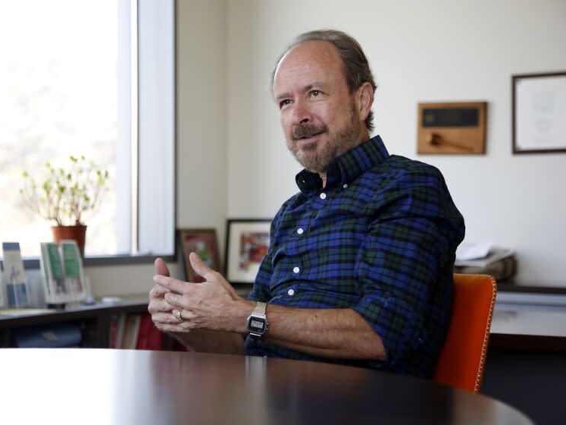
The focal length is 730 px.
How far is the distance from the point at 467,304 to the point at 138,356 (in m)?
0.69

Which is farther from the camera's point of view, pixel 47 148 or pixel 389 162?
pixel 47 148

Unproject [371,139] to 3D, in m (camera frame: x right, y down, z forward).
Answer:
(0.23, -0.19, 1.87)

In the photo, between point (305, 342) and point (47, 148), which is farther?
point (47, 148)

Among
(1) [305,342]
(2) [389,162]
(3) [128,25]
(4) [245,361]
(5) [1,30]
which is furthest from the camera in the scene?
(3) [128,25]

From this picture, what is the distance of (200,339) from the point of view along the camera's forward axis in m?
1.84

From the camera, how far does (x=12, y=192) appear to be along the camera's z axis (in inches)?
128

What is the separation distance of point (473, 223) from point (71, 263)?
2.05 metres

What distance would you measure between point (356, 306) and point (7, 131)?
2.24 meters

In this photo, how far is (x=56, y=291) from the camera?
3032 mm

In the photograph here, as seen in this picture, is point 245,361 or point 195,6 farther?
point 195,6

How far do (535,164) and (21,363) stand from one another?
3048 mm

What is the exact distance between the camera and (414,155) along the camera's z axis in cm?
401

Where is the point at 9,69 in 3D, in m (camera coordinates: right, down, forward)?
(-1.21, -0.63, 3.21)

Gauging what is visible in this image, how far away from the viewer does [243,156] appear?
446cm

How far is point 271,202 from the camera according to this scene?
436 centimetres

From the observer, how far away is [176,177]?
408 centimetres

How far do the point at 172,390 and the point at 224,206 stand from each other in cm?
347

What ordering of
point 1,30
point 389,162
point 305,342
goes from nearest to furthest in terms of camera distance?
point 305,342 → point 389,162 → point 1,30

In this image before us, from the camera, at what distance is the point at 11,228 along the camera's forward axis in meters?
3.24

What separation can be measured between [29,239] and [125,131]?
30.9 inches

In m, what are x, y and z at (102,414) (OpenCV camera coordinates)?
(-0.22, 0.25, 0.90)

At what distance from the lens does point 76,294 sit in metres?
3.13
